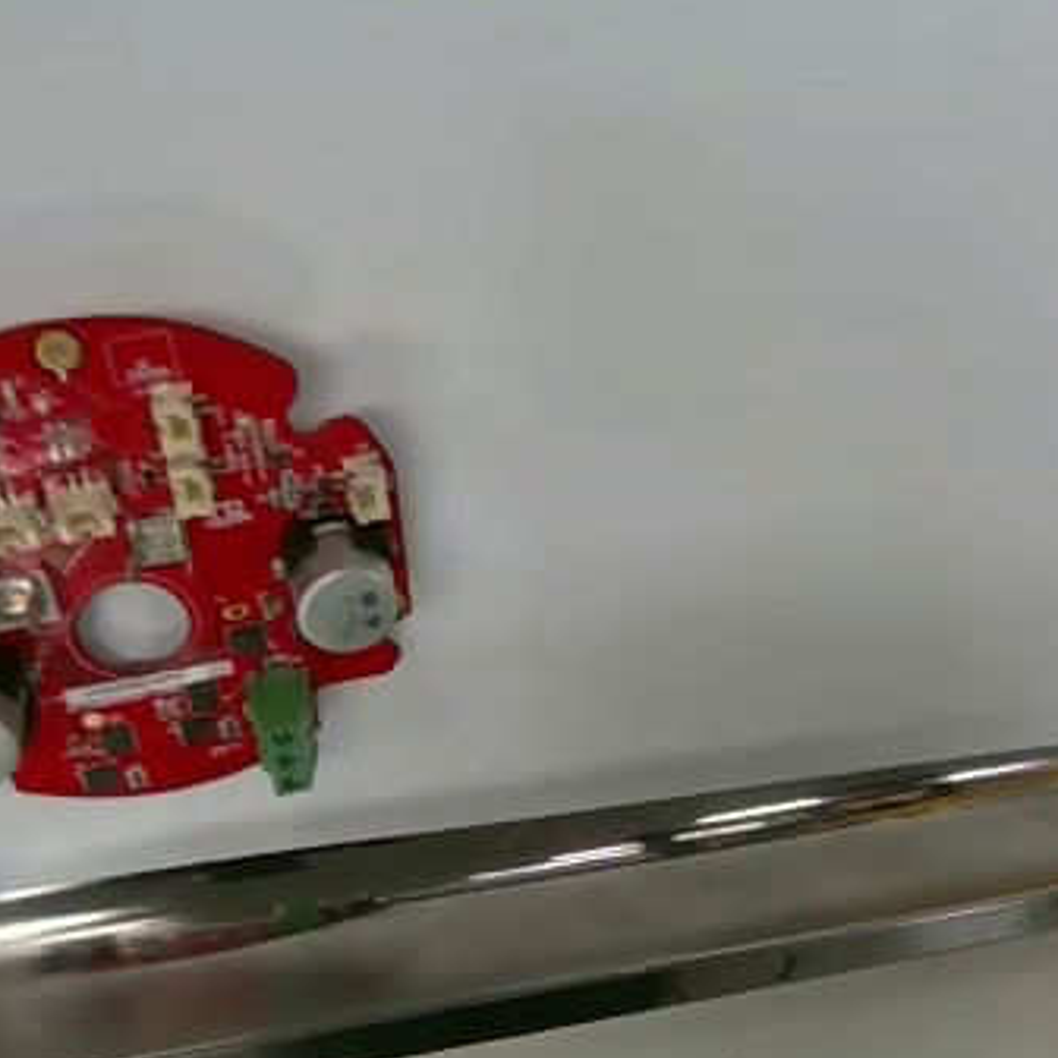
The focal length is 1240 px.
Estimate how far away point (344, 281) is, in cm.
19.6
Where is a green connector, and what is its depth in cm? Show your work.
Location: (281, 713)
Endpoints: (277, 665), (287, 791)
Size in the image = √((287 - 277)² + (791 - 665)²) = 126 px
Physical size ≈ 2.2 cm
Distance from the camera = focal length · physical size / size in the image = 1240 · 2.2 / 126 = 21.7 cm
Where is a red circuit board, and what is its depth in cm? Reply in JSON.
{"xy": [55, 467], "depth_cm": 18.3}
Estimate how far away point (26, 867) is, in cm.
22.3
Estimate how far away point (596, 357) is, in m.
0.21
